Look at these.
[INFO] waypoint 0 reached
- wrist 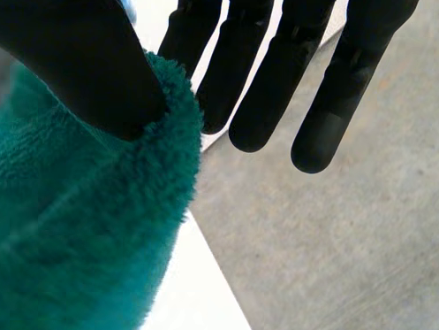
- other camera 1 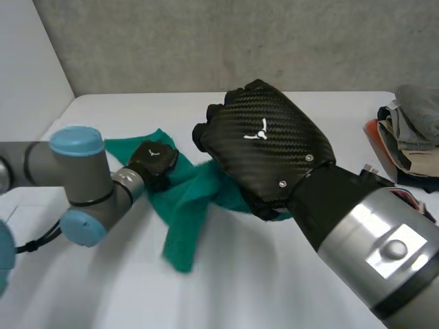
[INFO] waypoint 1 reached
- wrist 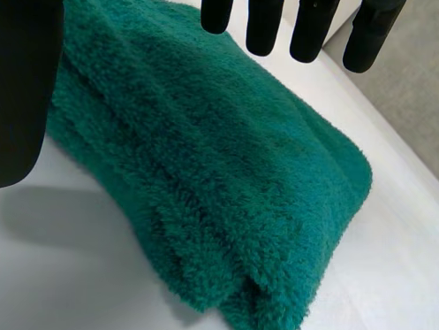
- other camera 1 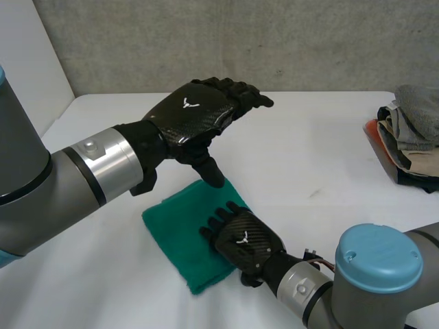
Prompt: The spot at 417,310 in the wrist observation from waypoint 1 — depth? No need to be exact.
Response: around 0.25 m

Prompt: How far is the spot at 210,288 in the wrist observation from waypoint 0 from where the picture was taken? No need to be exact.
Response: around 0.75 m

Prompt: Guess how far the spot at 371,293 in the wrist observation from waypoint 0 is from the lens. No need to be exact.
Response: around 0.69 m

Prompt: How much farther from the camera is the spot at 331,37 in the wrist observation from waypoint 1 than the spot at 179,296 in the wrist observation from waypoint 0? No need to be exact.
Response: 0.30 m

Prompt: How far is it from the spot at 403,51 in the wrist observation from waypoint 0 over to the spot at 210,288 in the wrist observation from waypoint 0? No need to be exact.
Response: around 0.72 m

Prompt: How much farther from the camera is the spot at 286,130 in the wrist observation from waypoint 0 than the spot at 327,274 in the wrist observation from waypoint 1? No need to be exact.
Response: 0.73 m

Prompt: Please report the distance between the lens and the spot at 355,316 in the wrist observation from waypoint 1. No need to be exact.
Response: around 0.20 m

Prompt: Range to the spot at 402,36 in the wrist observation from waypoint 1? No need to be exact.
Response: around 0.79 m

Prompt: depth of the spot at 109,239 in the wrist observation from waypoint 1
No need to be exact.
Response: around 0.14 m

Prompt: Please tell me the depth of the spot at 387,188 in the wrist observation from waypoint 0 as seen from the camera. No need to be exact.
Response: around 0.75 m

